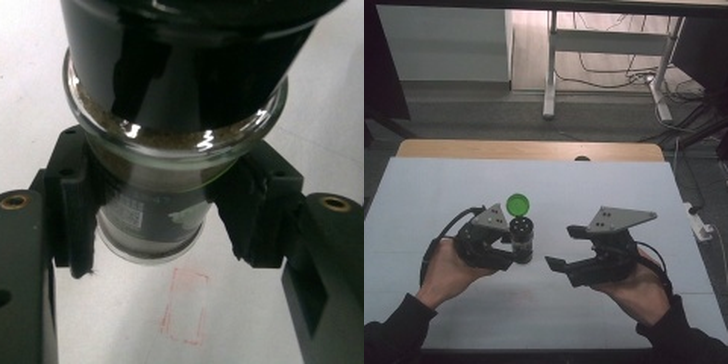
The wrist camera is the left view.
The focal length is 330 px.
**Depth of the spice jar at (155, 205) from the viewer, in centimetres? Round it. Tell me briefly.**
The spice jar at (155, 205) lies at roughly 9 centimetres from the camera.

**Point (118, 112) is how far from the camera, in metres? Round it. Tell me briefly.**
The estimated depth of point (118, 112) from the camera is 0.07 metres.

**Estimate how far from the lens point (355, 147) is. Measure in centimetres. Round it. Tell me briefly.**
From where the picture was taken, point (355, 147) is about 31 centimetres away.

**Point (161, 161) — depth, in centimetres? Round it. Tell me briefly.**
Point (161, 161) appears at a camera distance of 7 centimetres.

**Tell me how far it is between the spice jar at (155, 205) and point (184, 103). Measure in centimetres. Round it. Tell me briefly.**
Between the spice jar at (155, 205) and point (184, 103), the distance is 4 centimetres.

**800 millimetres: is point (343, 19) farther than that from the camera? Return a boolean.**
false

